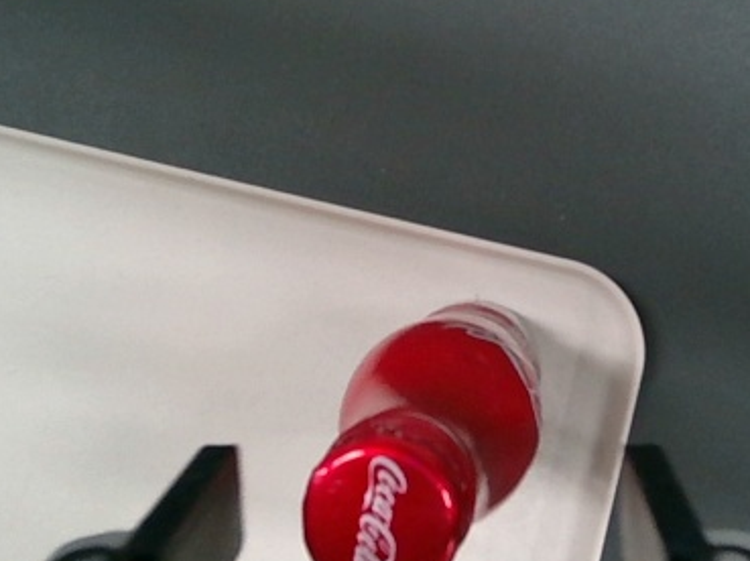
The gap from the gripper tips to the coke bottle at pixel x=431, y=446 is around 2.7 cm.
